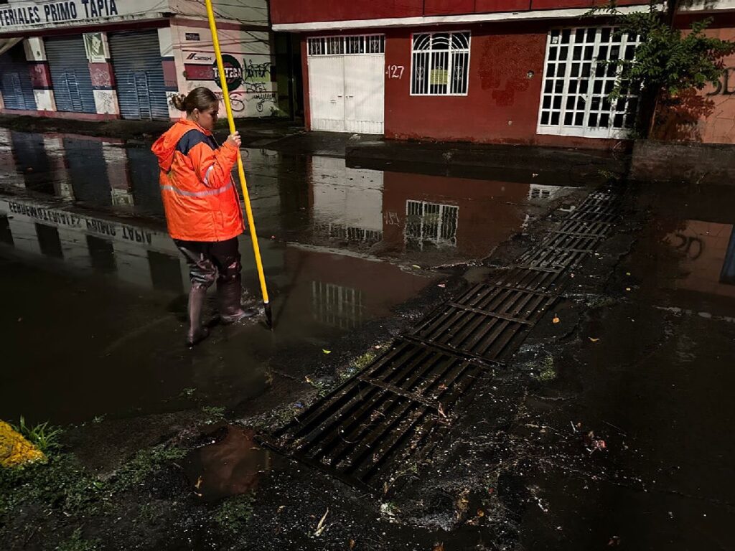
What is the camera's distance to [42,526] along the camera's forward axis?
235 cm

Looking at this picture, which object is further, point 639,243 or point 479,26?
point 479,26

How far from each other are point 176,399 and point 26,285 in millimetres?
2986

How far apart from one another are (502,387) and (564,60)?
10264 mm

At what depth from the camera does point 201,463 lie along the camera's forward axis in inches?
109

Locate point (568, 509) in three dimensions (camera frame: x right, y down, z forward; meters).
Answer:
(0.99, 1.15, 2.48)

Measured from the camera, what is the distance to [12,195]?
876 centimetres

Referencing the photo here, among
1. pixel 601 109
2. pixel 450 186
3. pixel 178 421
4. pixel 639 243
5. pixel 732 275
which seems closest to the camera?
pixel 178 421

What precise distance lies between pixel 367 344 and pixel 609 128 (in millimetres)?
9804

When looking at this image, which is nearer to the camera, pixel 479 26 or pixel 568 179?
pixel 568 179

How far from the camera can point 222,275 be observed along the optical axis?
13.5 feet

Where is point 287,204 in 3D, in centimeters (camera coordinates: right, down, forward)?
(-130, -115, 818)

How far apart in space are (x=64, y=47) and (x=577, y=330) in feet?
75.4

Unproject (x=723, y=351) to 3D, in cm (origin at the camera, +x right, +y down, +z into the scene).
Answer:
(269, 57, 381)

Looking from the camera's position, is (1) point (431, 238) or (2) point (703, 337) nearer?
(2) point (703, 337)

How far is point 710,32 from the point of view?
378 inches

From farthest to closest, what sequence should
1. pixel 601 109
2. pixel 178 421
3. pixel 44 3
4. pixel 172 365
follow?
pixel 44 3, pixel 601 109, pixel 172 365, pixel 178 421

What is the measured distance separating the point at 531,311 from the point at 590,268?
4.42 feet

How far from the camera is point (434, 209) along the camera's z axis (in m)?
7.78

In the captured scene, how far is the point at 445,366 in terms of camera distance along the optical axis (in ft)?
12.0

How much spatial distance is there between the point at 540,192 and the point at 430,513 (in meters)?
7.42

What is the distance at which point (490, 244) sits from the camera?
20.3 feet

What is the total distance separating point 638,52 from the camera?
8703 millimetres
